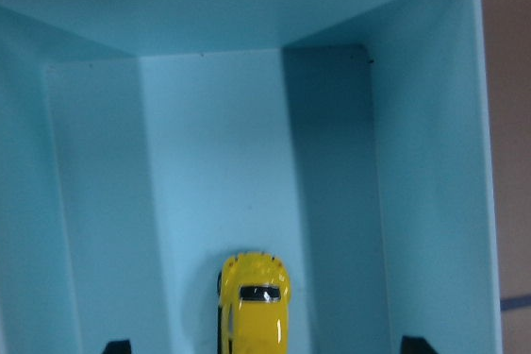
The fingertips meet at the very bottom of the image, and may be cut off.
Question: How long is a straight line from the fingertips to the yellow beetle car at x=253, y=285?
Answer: 0.108 metres in a straight line.

